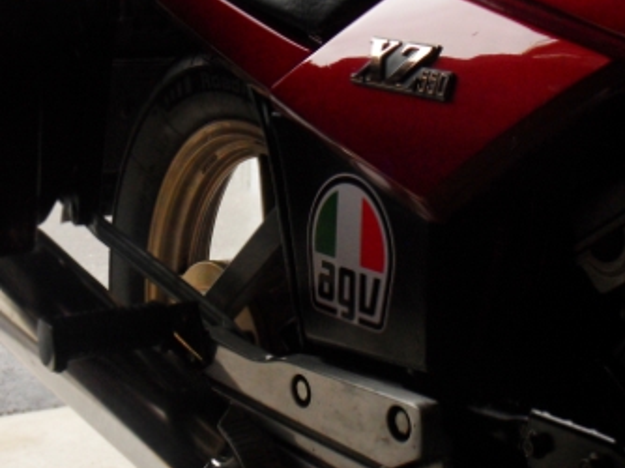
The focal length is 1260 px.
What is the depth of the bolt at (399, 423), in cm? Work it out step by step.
Edges: (394, 405), (404, 441)
Actual size ≈ 2.4 cm
Apparent size = sqrt((404 - 394)^2 + (441 - 405)^2) = 37 px
Depth = focal length * actual size / apparent size = 1260 * 2.4 / 37 = 81.7 cm
